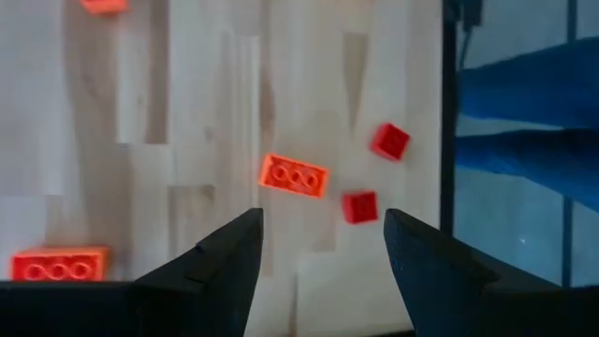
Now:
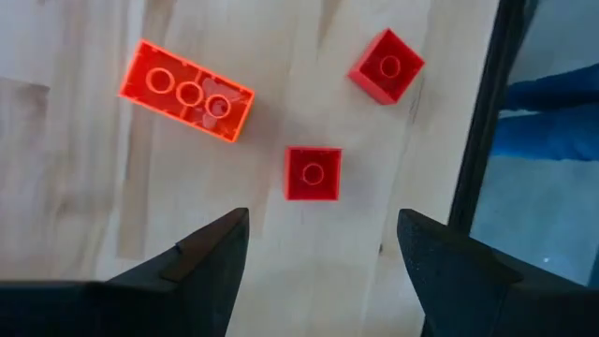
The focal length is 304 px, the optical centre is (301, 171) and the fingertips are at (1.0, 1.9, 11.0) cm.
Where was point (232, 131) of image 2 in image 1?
[318, 192]
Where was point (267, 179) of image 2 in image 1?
[334, 214]
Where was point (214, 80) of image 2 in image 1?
[306, 167]
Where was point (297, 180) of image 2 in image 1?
[356, 212]
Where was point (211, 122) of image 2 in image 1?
[307, 189]
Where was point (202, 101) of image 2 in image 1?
[302, 179]
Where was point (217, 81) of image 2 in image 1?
[308, 167]
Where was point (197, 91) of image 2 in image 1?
[298, 175]
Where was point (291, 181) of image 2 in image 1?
[353, 213]
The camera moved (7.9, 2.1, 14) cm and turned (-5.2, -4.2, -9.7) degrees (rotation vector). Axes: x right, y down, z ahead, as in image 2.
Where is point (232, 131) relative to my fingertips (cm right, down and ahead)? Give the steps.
Same point in image 1: (318, 192)
Lens distortion: small
With the camera's turn undone = (318, 192) rotated by (5.2, 4.2, 9.7) degrees = (339, 169)
Disparity in x = 339 − 232 = 107 px
Pixels from centre = 339 − 301 = 38 px
Depth = (focal length × move right − pixels from centre × move ahead) / disparity = (304 × 7.9 − 38 × 14) / 107 = (2401.6 − 532) / 107 = 1869.6 / 107 = 17.5 cm
Right of the camera = (x − centre x) × depth / focal length = (232 − 301) × 17.5 / 304 = -4.0 cm
Down from the camera = (y − centre y) × depth / focal length = (131 − 171) × 17.5 / 304 = -2.3 cm
From the fingertips = (right, down, depth) − fingertips = (-4.0, -2.3, 17.5) − (1.0, 1.9, 11.0) = (-5.0, -4.2, 6.5) cm
Between the fingers? no
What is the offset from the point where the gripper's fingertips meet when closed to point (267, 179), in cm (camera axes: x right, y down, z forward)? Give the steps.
Same point in image 1: (334, 214)
Lens distortion: small
With the camera's turn undone = (334, 214) rotated by (5.2, 4.2, 9.7) degrees = (351, 193)
Disparity in x = 351 − 267 = 84 px
Pixels from centre = 351 − 301 = 50 px
Depth = (focal length × move right − pixels from centre × move ahead) / disparity = (304 × 7.9 − 50 × 14) / 84 = (2401.6 − 700) / 84 = 1701.6 / 84 = 20.3 cm
Right of the camera = (x − centre x) × depth / focal length = (267 − 301) × 20.3 / 304 = -2.3 cm
Down from the camera = (y − centre y) × depth / focal length = (179 − 171) × 20.3 / 304 = 0.5 cm
From the fingertips = (right, down, depth) − fingertips = (-2.3, 0.5, 20.3) − (1.0, 1.9, 11.0) = (-3.3, -1.4, 9.3) cm
Between the fingers? no
